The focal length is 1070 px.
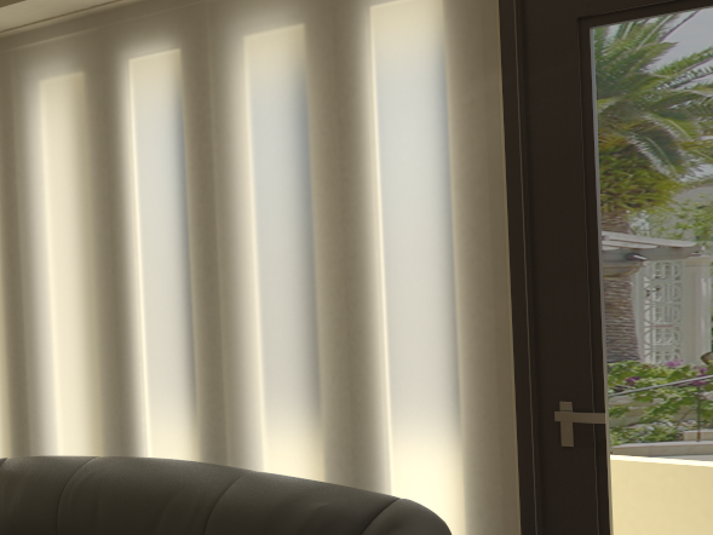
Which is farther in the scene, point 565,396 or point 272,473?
point 272,473

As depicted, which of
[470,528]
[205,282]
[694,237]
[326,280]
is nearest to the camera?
[694,237]

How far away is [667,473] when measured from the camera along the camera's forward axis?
9.79 ft

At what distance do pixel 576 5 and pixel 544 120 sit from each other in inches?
13.1

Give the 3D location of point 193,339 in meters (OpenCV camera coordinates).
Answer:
(-0.60, 0.26, 3.89)

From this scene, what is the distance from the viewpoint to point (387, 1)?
11.1 ft

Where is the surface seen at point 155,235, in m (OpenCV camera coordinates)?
(-0.75, -0.12, 3.99)

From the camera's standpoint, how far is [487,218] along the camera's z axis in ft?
10.5

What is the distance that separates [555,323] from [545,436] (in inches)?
13.1

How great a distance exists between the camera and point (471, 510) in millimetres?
3254

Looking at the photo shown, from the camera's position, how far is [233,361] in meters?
3.79

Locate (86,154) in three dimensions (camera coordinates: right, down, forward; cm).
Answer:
(-106, -44, 419)

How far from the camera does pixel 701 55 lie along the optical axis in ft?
9.56

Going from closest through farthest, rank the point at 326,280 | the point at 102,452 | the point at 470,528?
the point at 470,528 < the point at 326,280 < the point at 102,452

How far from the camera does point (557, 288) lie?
123 inches

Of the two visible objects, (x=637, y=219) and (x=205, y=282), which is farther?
(x=205, y=282)

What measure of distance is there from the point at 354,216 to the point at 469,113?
52cm

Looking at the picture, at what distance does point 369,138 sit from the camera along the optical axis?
3.44 metres

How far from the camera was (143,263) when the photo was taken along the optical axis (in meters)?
4.03

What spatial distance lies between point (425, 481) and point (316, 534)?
1.35 ft

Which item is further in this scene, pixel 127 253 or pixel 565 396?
pixel 127 253

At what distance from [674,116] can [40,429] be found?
111 inches

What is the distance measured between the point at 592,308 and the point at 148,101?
6.12ft
